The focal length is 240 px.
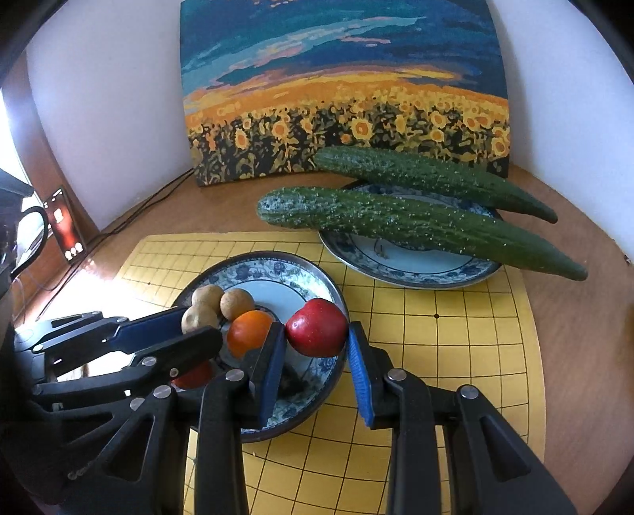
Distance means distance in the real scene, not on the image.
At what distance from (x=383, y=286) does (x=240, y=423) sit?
0.145 m

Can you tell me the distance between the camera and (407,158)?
210mm

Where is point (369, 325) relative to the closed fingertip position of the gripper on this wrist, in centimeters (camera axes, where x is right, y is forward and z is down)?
(3.4, 3.3, 0.5)

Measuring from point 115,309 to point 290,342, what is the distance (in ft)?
0.808

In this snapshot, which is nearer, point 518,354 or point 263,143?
point 518,354

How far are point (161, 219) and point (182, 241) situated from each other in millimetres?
115

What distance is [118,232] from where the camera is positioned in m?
0.352

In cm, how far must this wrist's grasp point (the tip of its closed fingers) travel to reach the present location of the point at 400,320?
6.4

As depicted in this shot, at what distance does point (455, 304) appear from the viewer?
15.9cm

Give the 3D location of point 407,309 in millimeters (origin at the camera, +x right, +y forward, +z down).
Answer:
(64, 165, 31)

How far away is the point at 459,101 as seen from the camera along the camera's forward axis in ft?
0.737

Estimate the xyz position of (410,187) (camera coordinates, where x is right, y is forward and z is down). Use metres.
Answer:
(0.091, 0.220, -0.077)

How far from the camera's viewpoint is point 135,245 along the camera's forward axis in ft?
0.985

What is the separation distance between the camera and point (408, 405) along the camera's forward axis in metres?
0.062

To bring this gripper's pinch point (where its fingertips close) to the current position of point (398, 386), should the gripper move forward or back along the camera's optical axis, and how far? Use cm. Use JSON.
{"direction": "back", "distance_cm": 5.7}

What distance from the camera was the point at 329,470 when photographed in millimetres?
103

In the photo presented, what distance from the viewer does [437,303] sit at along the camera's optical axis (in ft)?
0.534

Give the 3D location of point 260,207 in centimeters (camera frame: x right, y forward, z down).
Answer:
(-4.9, 20.1, -5.0)

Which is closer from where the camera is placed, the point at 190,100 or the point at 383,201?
the point at 383,201

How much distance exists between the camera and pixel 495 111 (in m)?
0.214

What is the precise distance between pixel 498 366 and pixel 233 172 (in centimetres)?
39.9

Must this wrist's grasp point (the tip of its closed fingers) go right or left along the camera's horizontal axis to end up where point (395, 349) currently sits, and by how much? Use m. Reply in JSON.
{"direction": "right", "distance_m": 0.050}

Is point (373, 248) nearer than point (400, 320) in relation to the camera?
No

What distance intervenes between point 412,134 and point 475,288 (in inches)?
8.47

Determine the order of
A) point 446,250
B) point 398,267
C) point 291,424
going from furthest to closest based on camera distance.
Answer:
point 398,267, point 446,250, point 291,424

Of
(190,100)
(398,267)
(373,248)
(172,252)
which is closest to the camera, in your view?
(398,267)

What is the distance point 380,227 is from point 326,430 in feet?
0.440
